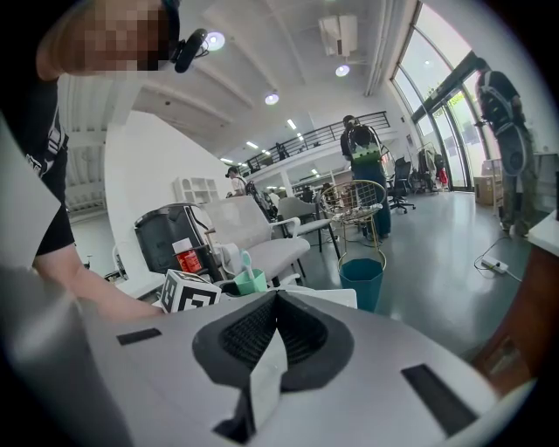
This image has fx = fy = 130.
point [312, 161] vs point [232, 285], which is further away
Answer in a sentence. -> It's point [312, 161].
More than 20 feet between the camera and point [179, 151]? True or false? -> False
I want to know how far point [262, 125] is from the camera. Use feet. Tell me briefly. -> About 18.2 feet.
